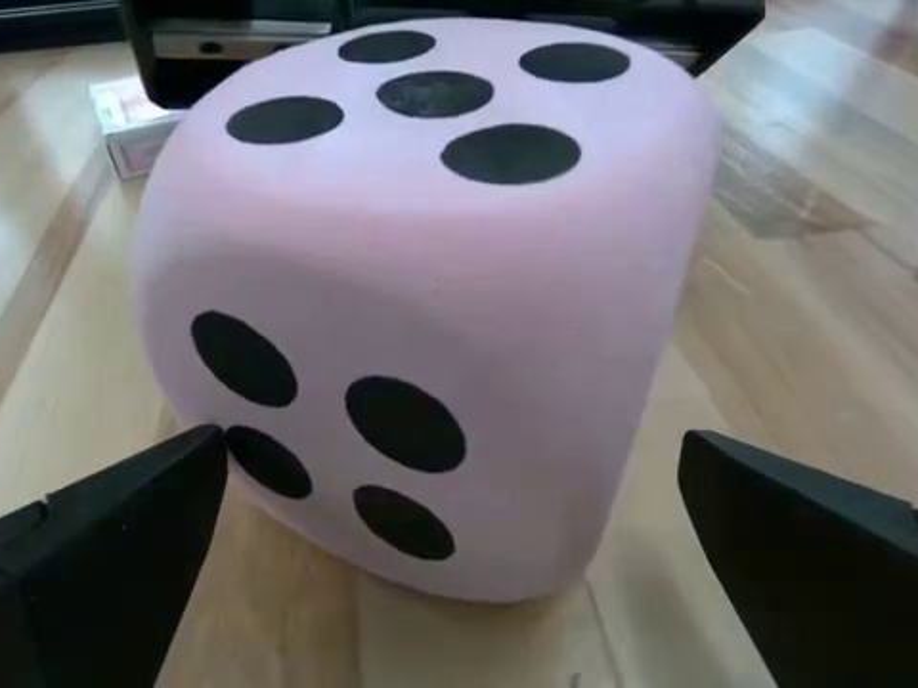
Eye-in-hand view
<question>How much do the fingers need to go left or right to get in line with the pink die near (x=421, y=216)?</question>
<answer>left 0.8 cm</answer>
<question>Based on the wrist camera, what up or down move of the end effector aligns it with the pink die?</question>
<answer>up 4.4 cm</answer>
